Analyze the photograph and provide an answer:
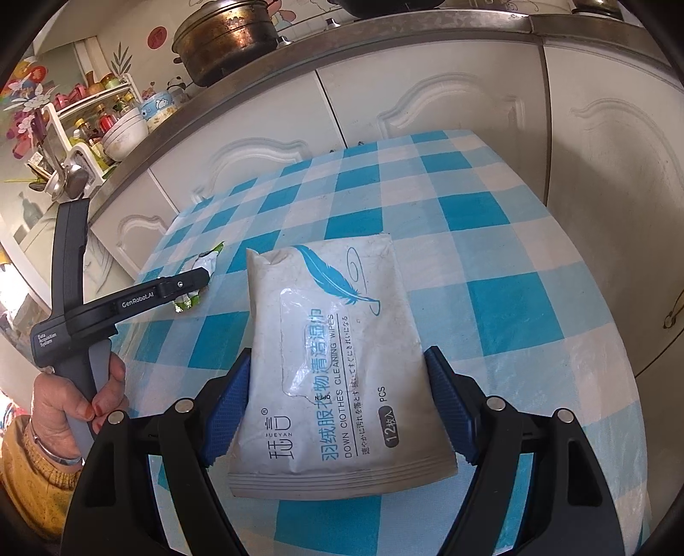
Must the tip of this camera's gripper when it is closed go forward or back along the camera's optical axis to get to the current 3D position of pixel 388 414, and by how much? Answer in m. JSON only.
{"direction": "back", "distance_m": 0.040}

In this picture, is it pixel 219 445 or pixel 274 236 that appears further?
pixel 274 236

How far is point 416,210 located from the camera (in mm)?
239

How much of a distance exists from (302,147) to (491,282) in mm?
404

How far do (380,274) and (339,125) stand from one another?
378 millimetres

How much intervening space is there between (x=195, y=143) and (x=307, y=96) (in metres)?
0.241

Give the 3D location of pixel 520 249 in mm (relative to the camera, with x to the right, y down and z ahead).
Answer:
(136, -26, 169)

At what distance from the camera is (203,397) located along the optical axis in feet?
0.239

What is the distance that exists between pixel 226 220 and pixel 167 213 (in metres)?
0.306

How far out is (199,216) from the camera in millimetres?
445

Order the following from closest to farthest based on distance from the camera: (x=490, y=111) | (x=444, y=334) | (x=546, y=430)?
(x=546, y=430) → (x=444, y=334) → (x=490, y=111)

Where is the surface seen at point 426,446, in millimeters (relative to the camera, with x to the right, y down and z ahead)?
(30, 59, 79)

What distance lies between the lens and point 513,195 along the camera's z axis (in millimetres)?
211

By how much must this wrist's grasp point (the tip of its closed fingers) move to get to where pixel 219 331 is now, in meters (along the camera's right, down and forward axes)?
(-0.111, 0.006, 0.083)

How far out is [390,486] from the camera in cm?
7.1

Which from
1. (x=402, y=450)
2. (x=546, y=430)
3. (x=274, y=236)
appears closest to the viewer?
(x=546, y=430)

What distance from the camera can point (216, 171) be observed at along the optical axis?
457mm

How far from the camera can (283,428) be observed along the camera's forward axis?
85mm

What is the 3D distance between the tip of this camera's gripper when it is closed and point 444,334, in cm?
6.4

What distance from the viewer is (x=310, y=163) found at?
41.6cm

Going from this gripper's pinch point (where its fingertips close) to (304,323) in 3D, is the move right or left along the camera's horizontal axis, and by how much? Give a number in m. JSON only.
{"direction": "left", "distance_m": 0.018}

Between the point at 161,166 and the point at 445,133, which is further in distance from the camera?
the point at 161,166

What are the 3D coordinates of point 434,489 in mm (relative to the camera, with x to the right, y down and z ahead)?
(44, 101, 94)

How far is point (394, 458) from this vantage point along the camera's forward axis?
78 mm

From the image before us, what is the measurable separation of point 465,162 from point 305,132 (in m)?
0.279

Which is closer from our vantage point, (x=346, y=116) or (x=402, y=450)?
(x=402, y=450)

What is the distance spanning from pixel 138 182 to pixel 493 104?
2.531 feet
